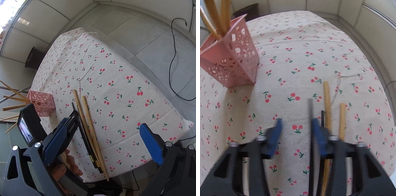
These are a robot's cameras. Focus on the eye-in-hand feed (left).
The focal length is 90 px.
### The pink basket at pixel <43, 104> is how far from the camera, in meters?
0.285 meters.

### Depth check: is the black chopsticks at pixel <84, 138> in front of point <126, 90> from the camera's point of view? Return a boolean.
False

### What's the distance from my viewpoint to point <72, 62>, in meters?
0.300 meters.

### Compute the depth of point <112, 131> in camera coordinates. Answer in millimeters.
191 millimeters.

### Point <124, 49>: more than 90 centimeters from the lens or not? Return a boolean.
False

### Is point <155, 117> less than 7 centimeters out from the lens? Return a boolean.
False

